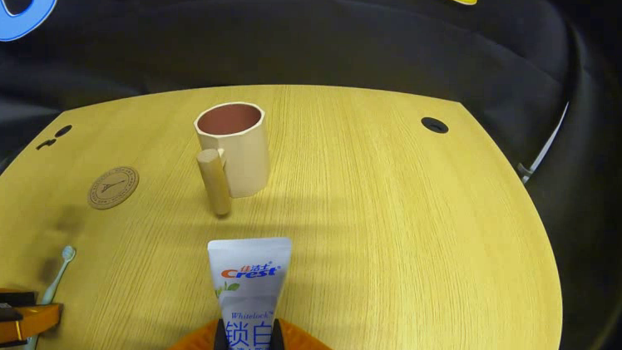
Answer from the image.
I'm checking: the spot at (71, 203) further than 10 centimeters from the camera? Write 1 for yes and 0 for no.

1

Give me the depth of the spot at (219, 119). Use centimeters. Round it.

About 31 centimeters from the camera.

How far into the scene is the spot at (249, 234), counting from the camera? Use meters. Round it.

It's 0.28 meters away.

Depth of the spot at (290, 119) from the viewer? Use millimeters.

The camera is 460 millimeters from the spot at (290, 119).

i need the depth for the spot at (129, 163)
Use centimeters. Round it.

37 centimeters.

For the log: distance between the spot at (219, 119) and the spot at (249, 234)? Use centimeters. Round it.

Somewhere around 16 centimeters.

